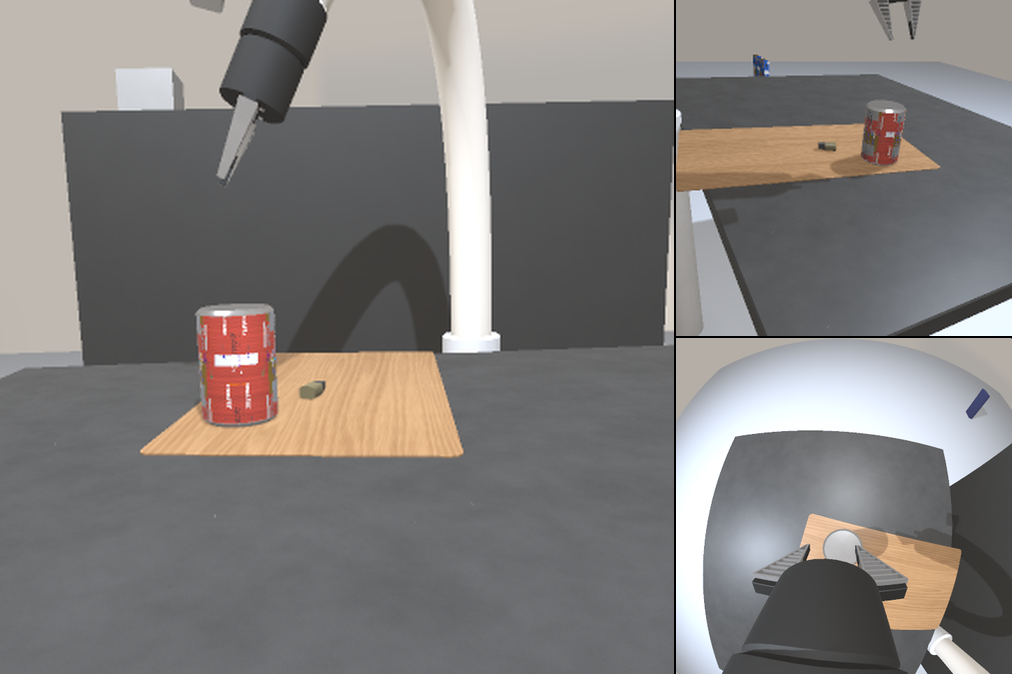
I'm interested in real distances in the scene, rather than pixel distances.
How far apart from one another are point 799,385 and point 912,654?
8.027ft

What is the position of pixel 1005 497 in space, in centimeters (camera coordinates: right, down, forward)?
(60.6, -3.2, 33.2)

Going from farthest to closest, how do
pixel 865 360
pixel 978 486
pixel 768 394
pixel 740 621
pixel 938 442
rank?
pixel 865 360, pixel 768 394, pixel 938 442, pixel 978 486, pixel 740 621

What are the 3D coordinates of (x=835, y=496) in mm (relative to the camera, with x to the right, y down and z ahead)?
(-23, -25, 402)

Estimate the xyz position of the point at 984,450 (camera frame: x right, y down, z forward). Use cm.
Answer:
(176.4, -68.6, 121.5)

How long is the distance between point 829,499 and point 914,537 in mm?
254

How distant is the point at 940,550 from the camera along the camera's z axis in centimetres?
36.3

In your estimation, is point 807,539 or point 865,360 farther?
point 865,360

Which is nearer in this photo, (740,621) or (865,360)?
(740,621)

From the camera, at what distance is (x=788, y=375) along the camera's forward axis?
1.523 m

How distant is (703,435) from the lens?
131.0 cm

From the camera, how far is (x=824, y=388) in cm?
138.8

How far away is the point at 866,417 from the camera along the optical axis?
1.258 metres

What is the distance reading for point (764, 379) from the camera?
5.080 ft

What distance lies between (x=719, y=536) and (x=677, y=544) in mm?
1702

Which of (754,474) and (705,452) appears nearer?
(754,474)

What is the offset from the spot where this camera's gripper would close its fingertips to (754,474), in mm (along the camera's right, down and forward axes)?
(-276, -145, 270)

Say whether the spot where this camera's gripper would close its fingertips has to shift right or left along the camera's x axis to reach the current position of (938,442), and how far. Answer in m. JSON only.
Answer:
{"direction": "right", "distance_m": 0.949}

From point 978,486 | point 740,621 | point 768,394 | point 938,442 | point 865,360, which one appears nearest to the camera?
point 740,621

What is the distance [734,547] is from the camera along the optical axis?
0.366 m

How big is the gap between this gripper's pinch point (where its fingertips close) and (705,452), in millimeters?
2131

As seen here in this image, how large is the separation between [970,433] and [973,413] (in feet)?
1.259

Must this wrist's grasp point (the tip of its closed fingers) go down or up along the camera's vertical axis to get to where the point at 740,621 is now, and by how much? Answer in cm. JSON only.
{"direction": "down", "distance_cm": 34.1}

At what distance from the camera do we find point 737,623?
0.303m

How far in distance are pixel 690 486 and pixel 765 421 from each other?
4.032ft

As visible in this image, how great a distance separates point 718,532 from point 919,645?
0.759m

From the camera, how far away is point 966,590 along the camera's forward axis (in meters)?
0.448
